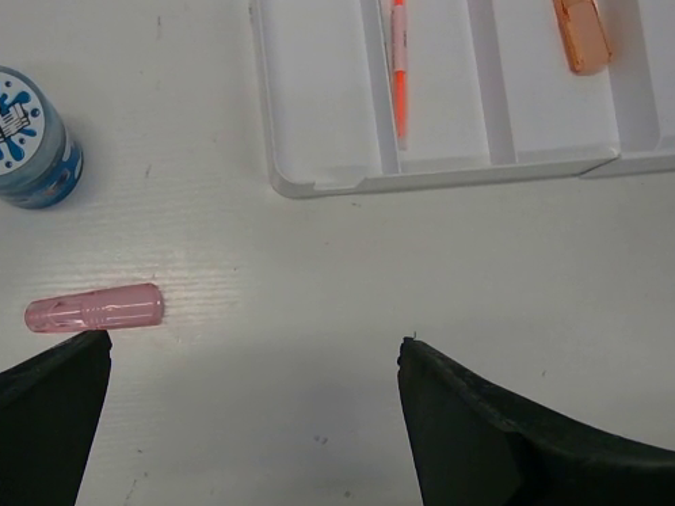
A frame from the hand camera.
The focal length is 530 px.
Need the left-right offset of the orange capsule at pixel (587, 48) wrt the fingertips. In inches, please.

right: 9.0in

Need the left-right offset of the orange pen at pixel (400, 18) wrt the fingertips. In inches, please.

right: 3.7in

Report the depth value at the orange pen at pixel (400, 18). In inches, please.

14.6in

What forward advance puts the fingertips level with the orange capsule at pixel (587, 48) (inches)?

11.4in

